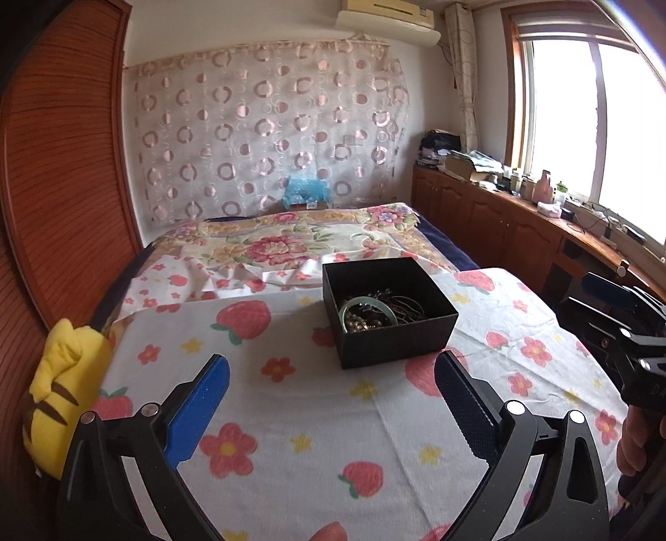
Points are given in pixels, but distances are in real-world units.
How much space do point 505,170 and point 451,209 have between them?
1.808 feet

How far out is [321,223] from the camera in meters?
1.31

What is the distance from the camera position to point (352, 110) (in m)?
1.71

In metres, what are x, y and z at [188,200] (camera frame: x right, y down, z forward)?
(-1.179, -0.675, 1.785)

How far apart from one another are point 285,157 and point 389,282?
1.86m

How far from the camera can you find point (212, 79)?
131.2 cm

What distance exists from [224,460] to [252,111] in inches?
81.46

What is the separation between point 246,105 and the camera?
1.51m

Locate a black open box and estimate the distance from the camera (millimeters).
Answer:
[396,337], 243 millimeters

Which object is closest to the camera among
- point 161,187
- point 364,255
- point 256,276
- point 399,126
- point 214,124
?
point 256,276

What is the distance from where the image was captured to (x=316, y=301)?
1.170 ft

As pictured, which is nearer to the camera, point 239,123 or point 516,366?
point 516,366

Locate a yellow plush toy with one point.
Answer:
(63, 395)

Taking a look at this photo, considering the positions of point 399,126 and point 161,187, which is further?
point 399,126

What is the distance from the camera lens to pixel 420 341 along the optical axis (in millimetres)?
256

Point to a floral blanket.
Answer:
(291, 237)

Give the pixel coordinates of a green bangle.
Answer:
[366, 308]

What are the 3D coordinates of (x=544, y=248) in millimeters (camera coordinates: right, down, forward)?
(1108, -183, 994)

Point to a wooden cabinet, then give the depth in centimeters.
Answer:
(520, 221), 112.7 centimeters

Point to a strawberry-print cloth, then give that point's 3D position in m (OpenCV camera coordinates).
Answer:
[291,416], at (-0.038, 0.124, 0.212)

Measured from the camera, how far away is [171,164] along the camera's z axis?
5.182 feet

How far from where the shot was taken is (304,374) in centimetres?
25.3

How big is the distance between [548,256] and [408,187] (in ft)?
4.85
